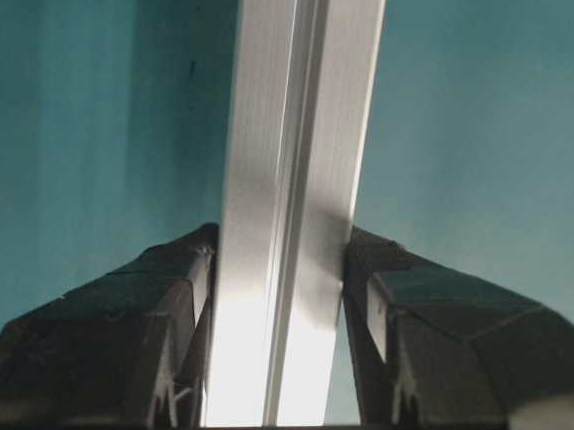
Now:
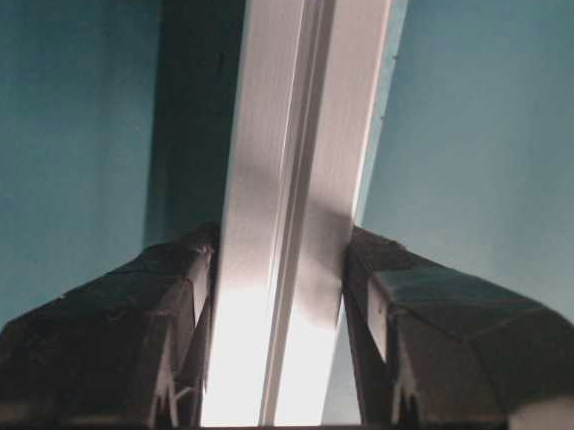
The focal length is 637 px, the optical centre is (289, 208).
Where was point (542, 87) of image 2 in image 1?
[437, 82]
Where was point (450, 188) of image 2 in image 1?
[368, 163]
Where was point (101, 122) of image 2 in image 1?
[91, 110]
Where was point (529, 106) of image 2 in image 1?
[428, 97]
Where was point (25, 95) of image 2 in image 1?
[32, 89]
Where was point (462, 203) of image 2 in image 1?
[378, 175]
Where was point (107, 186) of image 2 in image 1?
[96, 162]
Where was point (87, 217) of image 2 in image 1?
[80, 187]
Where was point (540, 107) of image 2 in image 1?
[436, 98]
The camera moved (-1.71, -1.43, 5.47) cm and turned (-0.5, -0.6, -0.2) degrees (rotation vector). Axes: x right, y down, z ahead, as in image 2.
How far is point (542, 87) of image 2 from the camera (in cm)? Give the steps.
Match in image 1: (437, 82)
Lens distortion: small
Without the rotation = (437, 82) rotated by (0.5, 0.6, 0.2) degrees = (445, 76)
Shift in x = 445 − 542 = -97 px
Pixels from centre = 445 − 289 = 156 px
Depth = (focal length × move right − pixels from centre × move ahead) ÷ shift = (637 × (-1.71) − 156 × 5.47) ÷ (-97) = (-1089.27 − 853.32) ÷ (-97) = -1942.59 ÷ (-97) = 20.0 cm
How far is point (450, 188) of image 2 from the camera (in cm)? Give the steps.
Match in image 1: (368, 163)
Lens distortion: small
Without the rotation = (368, 163) rotated by (0.5, 0.6, 0.2) degrees = (375, 158)
Shift in x = 375 − 450 = -75 px
Pixels from centre = 375 − 289 = 86 px
Depth = (focal length × move right − pixels from centre × move ahead) ÷ shift = (637 × (-1.71) − 86 × 5.47) ÷ (-75) = (-1089.27 − 470.42) ÷ (-75) = -1559.69 ÷ (-75) = 20.8 cm
